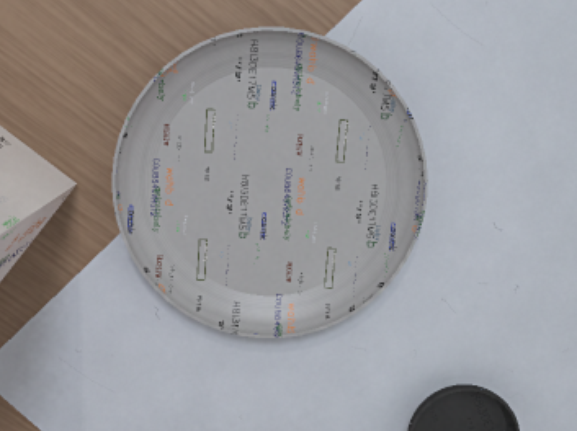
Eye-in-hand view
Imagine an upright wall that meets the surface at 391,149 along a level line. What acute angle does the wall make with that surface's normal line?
23°

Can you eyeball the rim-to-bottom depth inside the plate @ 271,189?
1.1 cm

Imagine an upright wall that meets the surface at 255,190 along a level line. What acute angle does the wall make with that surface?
90°

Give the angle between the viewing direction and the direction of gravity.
12°

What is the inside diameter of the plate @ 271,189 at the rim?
14.0 cm

